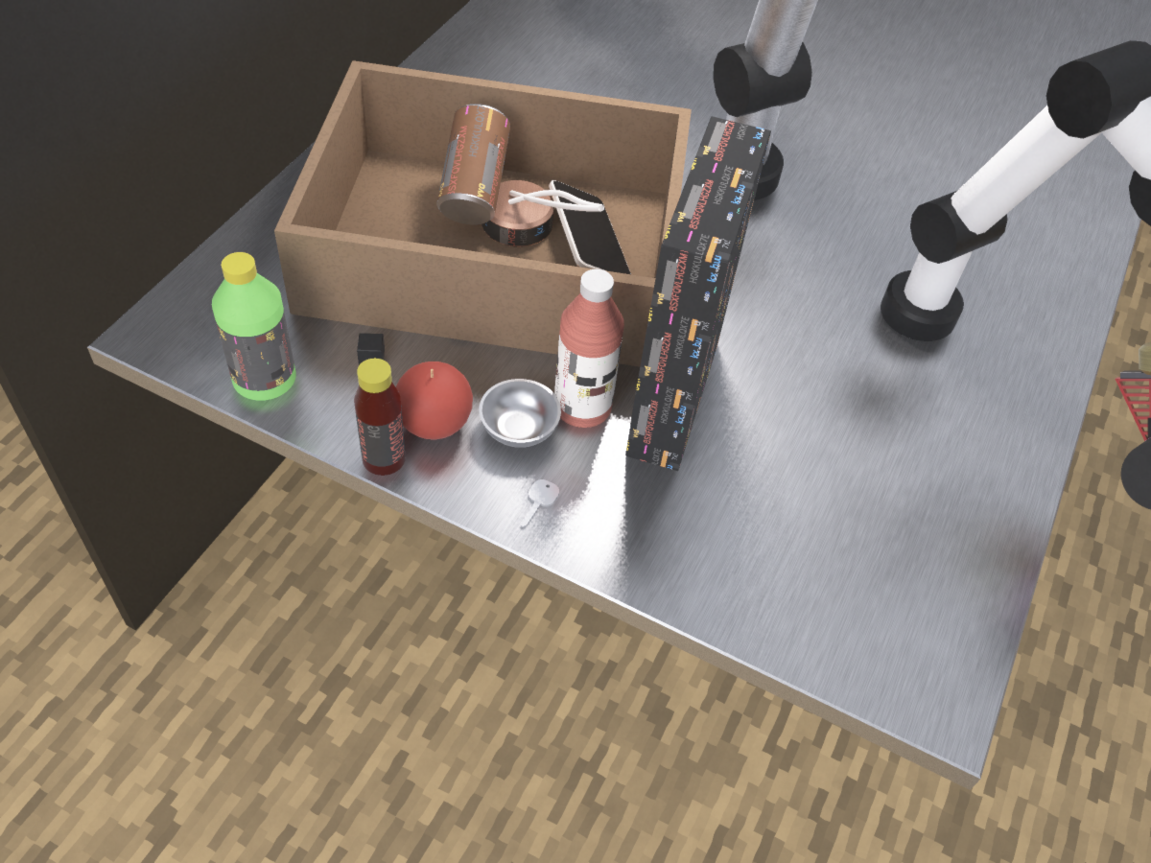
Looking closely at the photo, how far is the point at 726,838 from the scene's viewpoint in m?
1.654

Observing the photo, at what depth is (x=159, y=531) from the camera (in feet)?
5.702

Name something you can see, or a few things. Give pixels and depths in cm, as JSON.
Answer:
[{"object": "key", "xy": [541, 497], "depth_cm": 108.4}]

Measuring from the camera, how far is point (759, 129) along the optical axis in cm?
100.3

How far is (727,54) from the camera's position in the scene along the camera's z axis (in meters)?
1.269

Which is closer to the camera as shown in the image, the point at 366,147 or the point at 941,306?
the point at 941,306

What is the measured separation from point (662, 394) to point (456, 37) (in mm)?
771

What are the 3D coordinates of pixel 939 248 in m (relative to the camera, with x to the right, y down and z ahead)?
(0.378, -0.190, 1.156)

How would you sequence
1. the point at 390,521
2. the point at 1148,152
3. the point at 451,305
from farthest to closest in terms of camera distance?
the point at 390,521 > the point at 451,305 > the point at 1148,152

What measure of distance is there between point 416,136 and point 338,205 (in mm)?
146

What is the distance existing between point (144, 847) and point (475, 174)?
1.073m

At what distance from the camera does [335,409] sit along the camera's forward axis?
113.7cm

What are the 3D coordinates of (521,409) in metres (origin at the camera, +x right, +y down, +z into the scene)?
(-0.056, -0.022, 1.149)

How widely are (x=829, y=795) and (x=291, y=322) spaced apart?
3.577 ft

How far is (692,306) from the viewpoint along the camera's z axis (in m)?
0.941

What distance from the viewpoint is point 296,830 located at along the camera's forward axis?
63.71 inches

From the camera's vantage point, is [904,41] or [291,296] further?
[904,41]

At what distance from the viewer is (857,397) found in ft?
3.925
